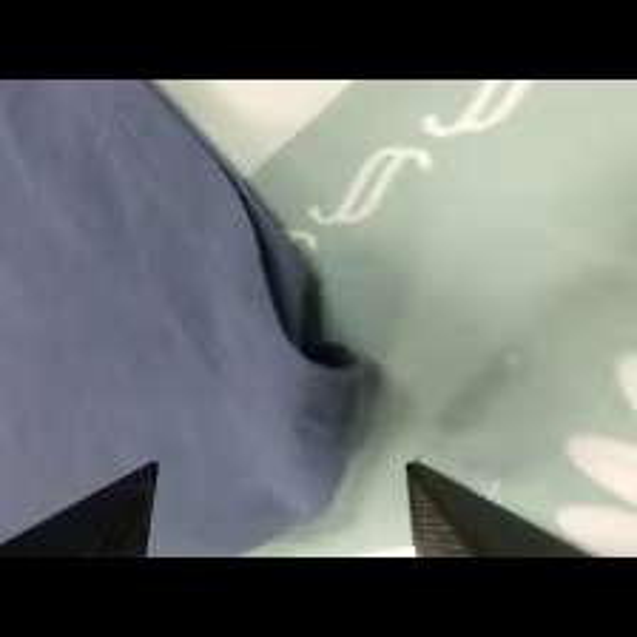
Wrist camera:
camera-to-spot at (143,140) distance (cm)	18.4
the spot at (336,163) distance from the spot at (143,140) (cm)	6.1
depth reading for the spot at (558,439) (cm)	15.8
farther item, the spot at (499,177) vs the spot at (300,436)	spot at (300,436)
the spot at (558,439) distance from the spot at (499,177) (cm)	6.5
depth at the spot at (336,163) (cm)	15.6
distance from camera to the spot at (391,160) (cm)	14.9
the spot at (27,516) depth (cm)	34.0
